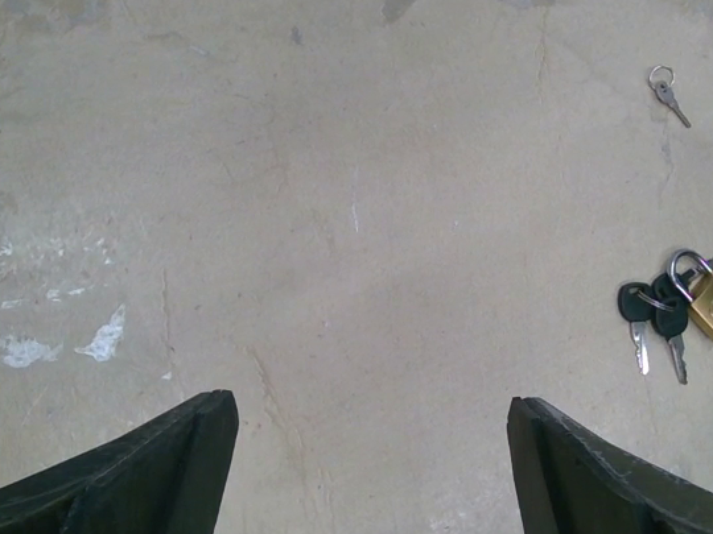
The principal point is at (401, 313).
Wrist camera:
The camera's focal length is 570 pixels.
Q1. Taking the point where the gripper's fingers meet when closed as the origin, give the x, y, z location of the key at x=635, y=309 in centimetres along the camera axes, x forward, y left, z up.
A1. 18.8, -14.7, 2.7

